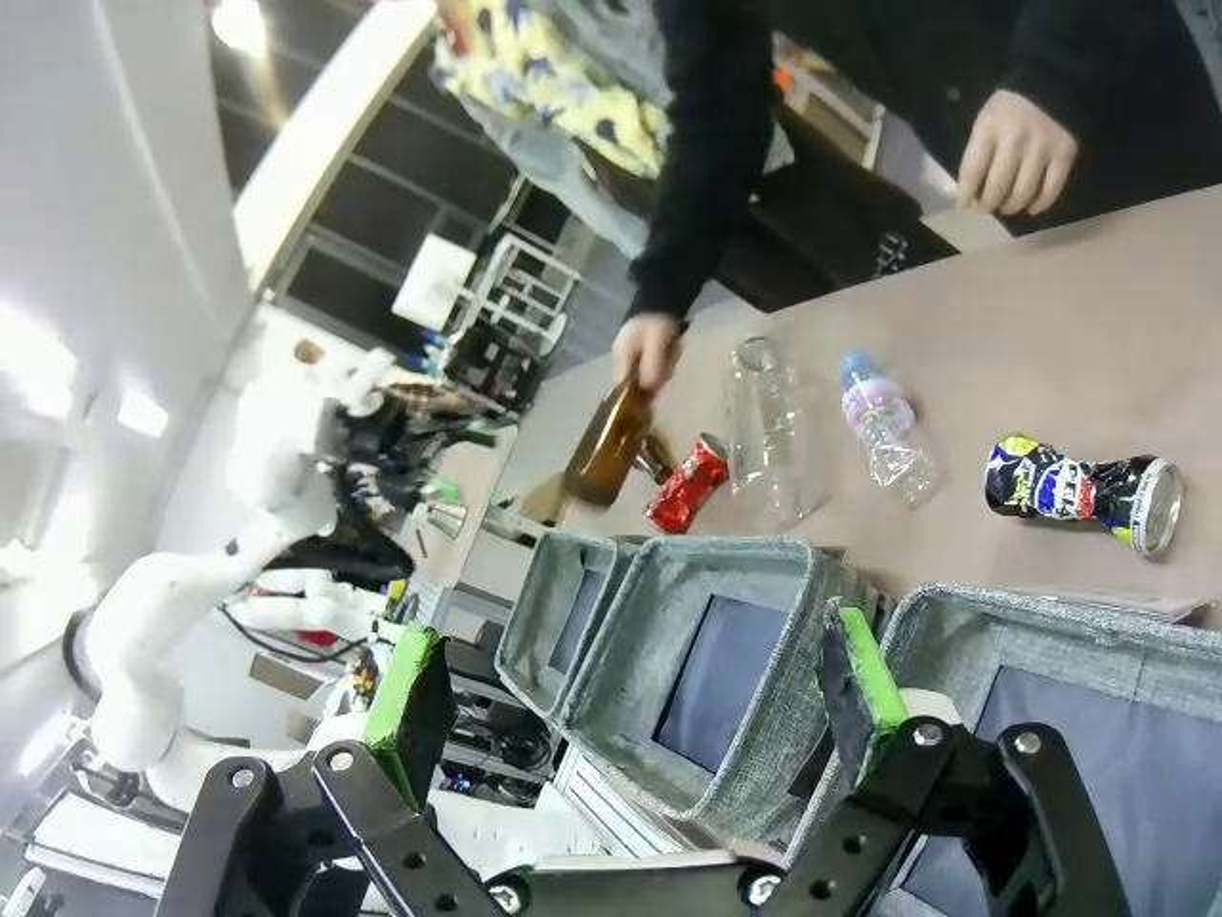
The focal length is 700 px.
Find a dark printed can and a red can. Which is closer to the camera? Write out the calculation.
Dark printed can: at (1070, 488), depth ~ 35.3 cm
Red can: at (688, 484), depth ~ 80.9 cm
Compare the depths: 35.3 < 80.9
Closer to the camera: dark printed can
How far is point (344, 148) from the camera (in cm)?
503.5
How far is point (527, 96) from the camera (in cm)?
111.8
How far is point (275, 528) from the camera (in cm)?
78.4
